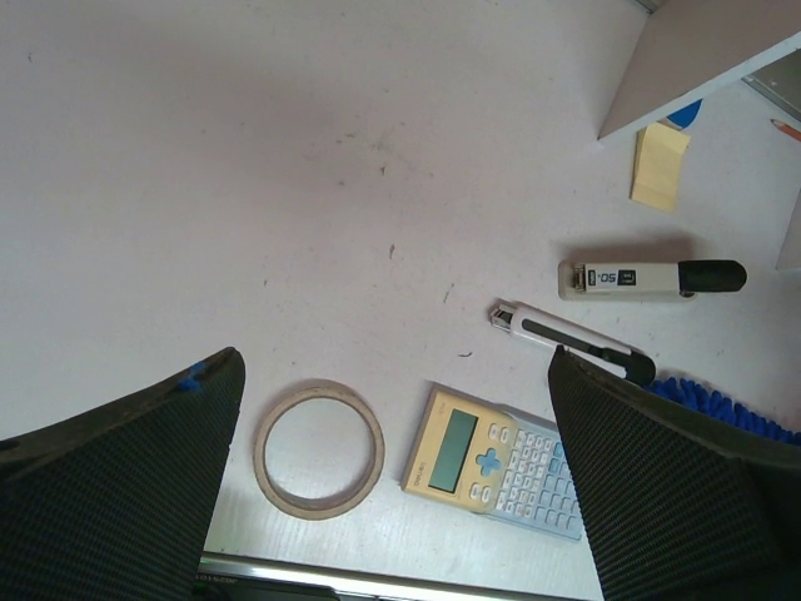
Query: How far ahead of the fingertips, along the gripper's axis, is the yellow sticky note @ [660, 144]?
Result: 31.9 cm
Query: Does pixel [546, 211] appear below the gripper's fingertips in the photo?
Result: no
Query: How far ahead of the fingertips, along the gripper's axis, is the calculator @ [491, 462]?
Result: 6.2 cm
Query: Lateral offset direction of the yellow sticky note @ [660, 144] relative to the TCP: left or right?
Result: right
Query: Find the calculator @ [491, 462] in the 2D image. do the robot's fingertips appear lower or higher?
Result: higher
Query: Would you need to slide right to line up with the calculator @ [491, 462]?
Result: yes
